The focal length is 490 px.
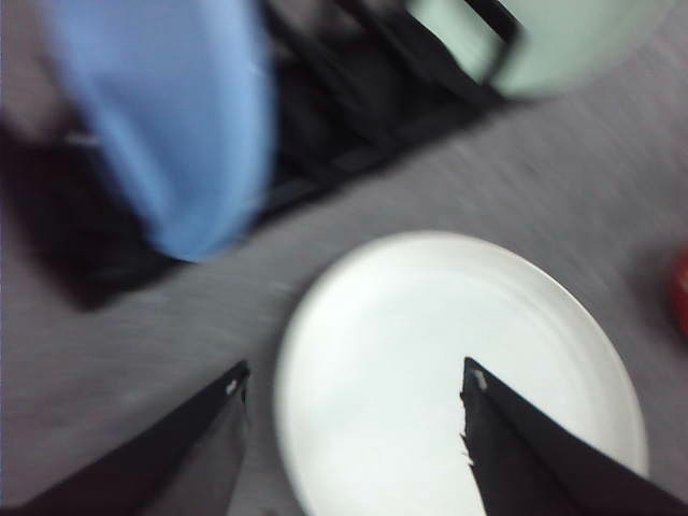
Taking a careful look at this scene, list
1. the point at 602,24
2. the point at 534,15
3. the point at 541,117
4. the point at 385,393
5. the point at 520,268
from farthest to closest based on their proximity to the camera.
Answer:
the point at 541,117
the point at 534,15
the point at 602,24
the point at 520,268
the point at 385,393

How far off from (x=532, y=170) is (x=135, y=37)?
292 millimetres

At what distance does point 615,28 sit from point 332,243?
243 mm

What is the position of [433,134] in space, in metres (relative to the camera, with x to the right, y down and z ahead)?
(0.057, -0.092, 0.369)

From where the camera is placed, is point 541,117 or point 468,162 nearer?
point 468,162

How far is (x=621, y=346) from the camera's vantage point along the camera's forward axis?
0.332 meters

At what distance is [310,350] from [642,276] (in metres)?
0.249

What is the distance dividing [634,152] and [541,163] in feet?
0.289

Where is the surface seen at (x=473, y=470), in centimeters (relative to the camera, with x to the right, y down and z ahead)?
(2.7, 5.0, 11.5)

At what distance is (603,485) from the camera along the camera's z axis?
0.075 m

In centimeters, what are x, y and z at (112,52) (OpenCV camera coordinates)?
(-15.3, -12.8, 30.7)

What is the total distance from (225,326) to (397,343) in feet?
0.352

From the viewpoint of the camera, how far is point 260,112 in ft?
0.629

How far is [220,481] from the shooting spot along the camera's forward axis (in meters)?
0.101

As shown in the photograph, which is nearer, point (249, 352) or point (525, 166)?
point (249, 352)

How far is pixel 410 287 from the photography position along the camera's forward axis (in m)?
0.322

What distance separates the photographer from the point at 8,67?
1.187 feet

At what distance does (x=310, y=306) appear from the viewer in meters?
0.291

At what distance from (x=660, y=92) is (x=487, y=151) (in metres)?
0.193

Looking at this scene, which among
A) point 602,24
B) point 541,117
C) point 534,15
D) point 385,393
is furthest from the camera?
point 541,117

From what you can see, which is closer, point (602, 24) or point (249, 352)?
point (249, 352)

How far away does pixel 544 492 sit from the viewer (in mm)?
80

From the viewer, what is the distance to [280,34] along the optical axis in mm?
314
